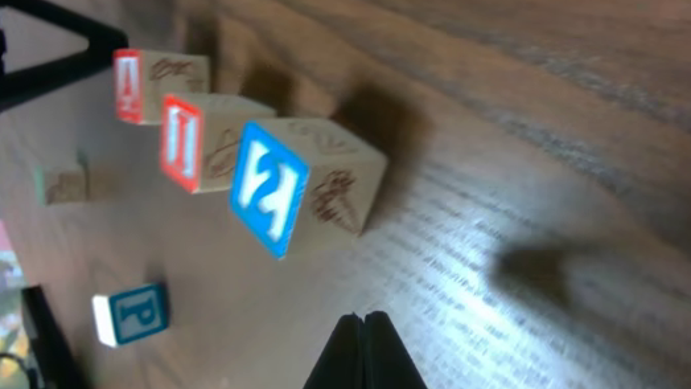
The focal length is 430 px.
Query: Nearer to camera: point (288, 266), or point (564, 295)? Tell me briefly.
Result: That would be point (564, 295).
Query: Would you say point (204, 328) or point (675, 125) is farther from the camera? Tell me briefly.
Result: Looks like point (204, 328).
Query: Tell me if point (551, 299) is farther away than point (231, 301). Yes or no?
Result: no
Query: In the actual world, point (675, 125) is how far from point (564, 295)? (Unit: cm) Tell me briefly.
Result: Looks like 4.1 cm.
